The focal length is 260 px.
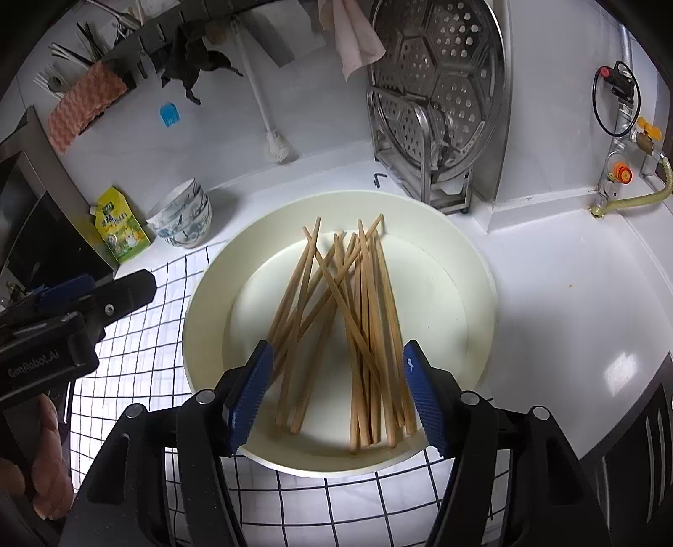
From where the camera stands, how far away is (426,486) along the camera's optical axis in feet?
0.556

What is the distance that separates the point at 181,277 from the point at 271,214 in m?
0.213

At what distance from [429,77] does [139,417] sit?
36.7 cm

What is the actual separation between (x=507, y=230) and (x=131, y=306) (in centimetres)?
42.9

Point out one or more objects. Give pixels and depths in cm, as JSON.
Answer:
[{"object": "basin", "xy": [202, 303], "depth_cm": 25.4}, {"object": "chopsticks", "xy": [353, 311], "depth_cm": 26.4}]

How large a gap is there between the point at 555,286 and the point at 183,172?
0.671 metres

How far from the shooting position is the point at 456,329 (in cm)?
23.1

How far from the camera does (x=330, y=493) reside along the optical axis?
18.2 cm

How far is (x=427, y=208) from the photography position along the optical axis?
0.254 meters

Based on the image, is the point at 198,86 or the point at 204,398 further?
the point at 198,86

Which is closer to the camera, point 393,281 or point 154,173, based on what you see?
point 393,281

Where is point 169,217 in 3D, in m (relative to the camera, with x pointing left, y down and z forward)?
(0.277, -0.114, 0.350)

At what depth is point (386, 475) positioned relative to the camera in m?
0.184

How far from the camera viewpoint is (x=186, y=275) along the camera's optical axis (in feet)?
1.248

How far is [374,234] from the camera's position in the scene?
0.316 meters

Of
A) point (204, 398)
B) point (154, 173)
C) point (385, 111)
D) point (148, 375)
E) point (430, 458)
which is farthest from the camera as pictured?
point (154, 173)

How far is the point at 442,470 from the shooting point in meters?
0.175

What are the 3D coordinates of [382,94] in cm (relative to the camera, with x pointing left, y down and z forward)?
(-6.6, -28.4, 30.2)
